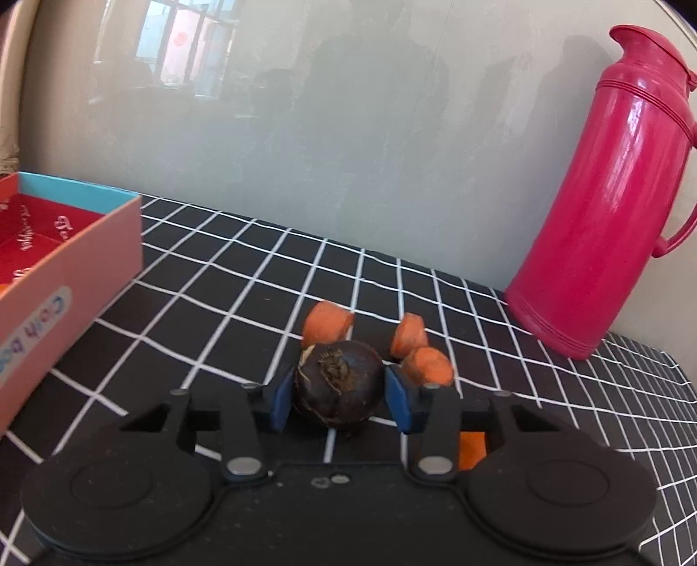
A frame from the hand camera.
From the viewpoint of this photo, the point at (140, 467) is 5 centimeters away.
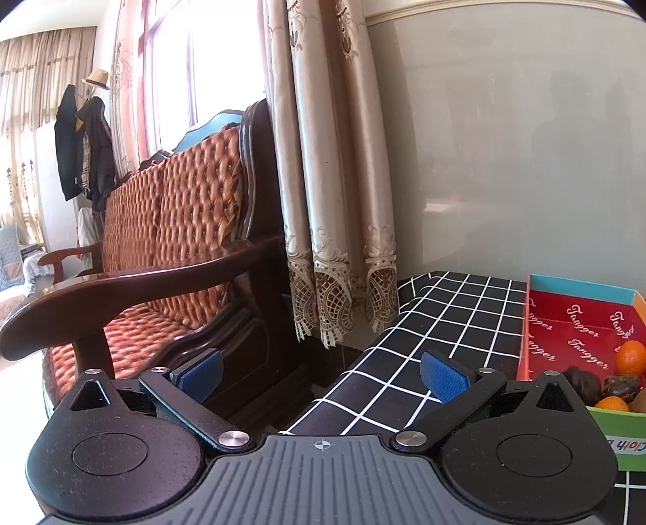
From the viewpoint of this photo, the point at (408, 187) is 56 centimeters away.
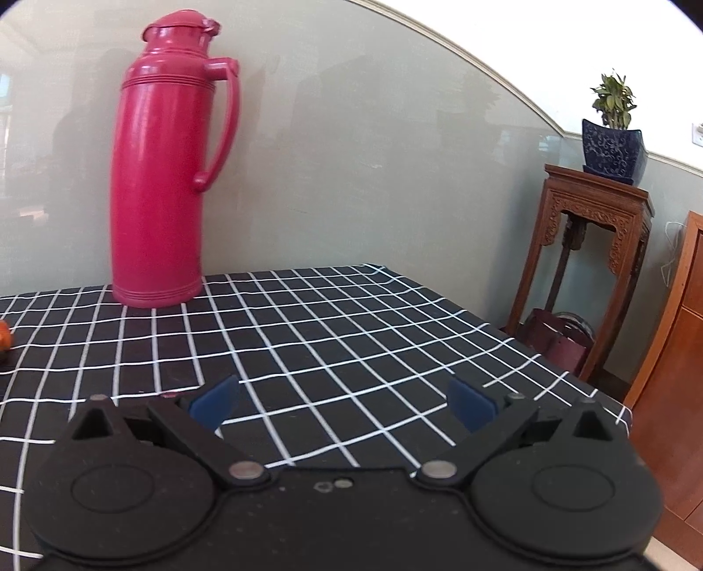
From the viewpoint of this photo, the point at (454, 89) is 61 centimeters away.
